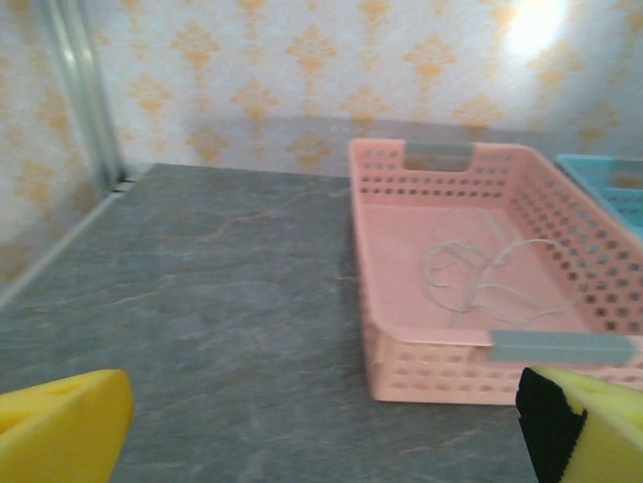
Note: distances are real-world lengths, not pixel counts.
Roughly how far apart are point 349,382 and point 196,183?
352mm

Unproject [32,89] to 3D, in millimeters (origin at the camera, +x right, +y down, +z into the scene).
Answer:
(-321, -173, 442)

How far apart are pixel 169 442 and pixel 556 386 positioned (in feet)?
0.787

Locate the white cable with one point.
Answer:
(488,267)

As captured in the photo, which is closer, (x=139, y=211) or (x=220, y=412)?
(x=220, y=412)

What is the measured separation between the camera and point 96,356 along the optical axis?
0.298 m

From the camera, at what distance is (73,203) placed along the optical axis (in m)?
0.523

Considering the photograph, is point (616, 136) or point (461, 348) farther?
point (616, 136)

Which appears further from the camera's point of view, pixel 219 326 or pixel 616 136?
pixel 616 136

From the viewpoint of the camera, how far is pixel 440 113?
1.631 feet

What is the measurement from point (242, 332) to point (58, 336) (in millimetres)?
146

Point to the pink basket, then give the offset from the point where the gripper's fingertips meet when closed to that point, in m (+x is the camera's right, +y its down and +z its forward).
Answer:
[432, 372], offset (0.069, 0.045, 0.146)

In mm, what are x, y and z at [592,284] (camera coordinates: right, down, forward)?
(235, 36, 333)

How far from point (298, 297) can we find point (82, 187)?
14.86 inches

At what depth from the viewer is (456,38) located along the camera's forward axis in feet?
1.473

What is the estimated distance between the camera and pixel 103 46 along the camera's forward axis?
0.494m

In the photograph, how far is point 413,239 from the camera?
16.83 inches

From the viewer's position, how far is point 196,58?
19.33 inches

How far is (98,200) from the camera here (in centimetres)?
57.1
